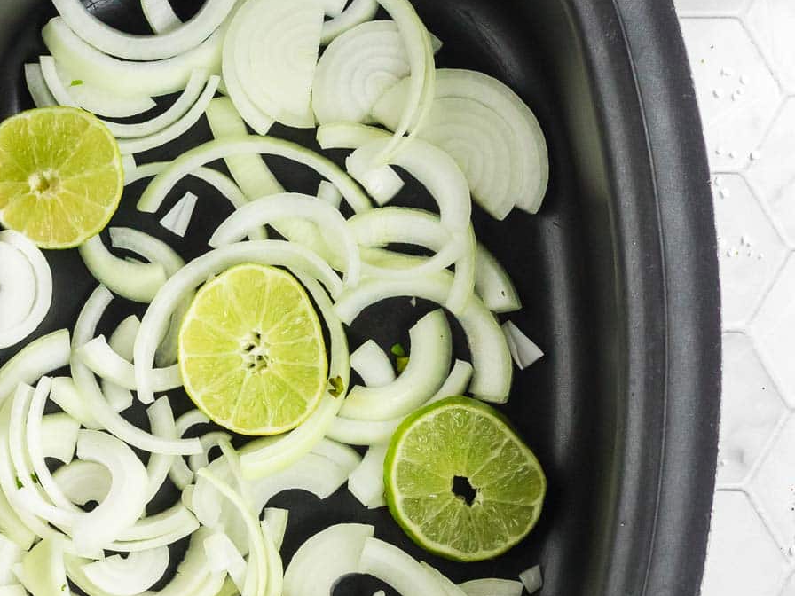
Operator: Quick one: depth of the point at (126, 339)?
Robot: Depth: 0.552 meters.
Operator: Looking at this photo, what's the depth of the halved lime @ (253, 350)?
Robot: The halved lime @ (253, 350) sits about 0.533 meters away.
Operator: Tell me the distance from the viewpoint to the onion slice @ (395, 11).
Robot: About 0.548 meters.
Operator: At what distance from the camera does the point at (443, 555) appear?
Robot: It's roughly 0.539 meters from the lens.
Operator: Please report the distance between the lens and the point at (308, 101).
Robot: The point at (308, 101) sits about 0.554 meters away.
